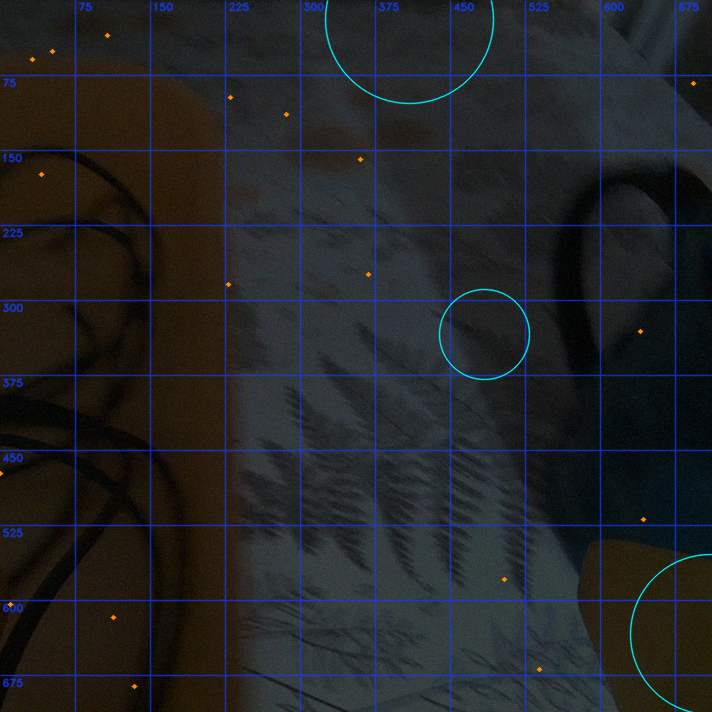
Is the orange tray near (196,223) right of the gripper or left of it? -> Left
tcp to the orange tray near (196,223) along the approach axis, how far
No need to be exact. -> 7 cm
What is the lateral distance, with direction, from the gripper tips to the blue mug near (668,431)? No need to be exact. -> Right: 7 cm
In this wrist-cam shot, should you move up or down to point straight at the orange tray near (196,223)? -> Up
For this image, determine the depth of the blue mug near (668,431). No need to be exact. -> 11 cm
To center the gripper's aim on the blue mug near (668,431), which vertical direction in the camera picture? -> Up
